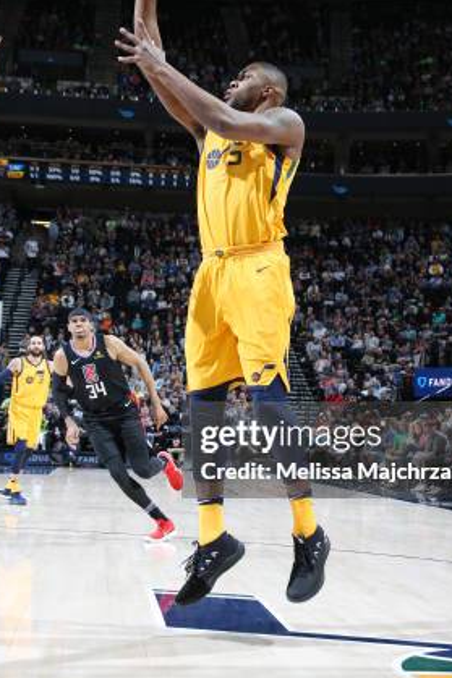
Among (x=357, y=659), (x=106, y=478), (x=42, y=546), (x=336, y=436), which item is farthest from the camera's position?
(x=106, y=478)

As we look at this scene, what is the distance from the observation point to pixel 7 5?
113 ft

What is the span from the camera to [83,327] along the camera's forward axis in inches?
343

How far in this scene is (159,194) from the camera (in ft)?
110

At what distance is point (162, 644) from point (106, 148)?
2956 centimetres

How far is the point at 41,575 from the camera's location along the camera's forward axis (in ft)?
22.2

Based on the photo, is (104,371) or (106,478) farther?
(106,478)

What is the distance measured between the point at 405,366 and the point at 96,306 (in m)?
8.41

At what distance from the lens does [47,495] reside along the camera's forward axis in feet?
46.3

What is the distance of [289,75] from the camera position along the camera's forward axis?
1353 inches

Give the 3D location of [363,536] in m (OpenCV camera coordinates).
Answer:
(1.38, 1.97, 10.05)

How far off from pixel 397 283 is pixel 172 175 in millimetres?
7716

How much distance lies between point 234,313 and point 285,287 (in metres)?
0.27

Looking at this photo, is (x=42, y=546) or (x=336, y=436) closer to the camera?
(x=42, y=546)

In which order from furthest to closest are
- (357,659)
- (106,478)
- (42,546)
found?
1. (106,478)
2. (42,546)
3. (357,659)

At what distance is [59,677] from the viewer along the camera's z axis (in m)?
3.96

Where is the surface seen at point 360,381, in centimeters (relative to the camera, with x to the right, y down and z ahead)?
(330, 103, 2450)

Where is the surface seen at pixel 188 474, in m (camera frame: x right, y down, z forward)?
(-0.64, 2.35, 17.48)

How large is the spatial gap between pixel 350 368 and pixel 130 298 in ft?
21.0

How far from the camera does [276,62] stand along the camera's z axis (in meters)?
34.7

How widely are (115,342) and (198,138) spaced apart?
13.4 ft

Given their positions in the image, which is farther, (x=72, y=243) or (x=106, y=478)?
(x=72, y=243)

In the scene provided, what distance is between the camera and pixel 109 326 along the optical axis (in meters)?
25.0
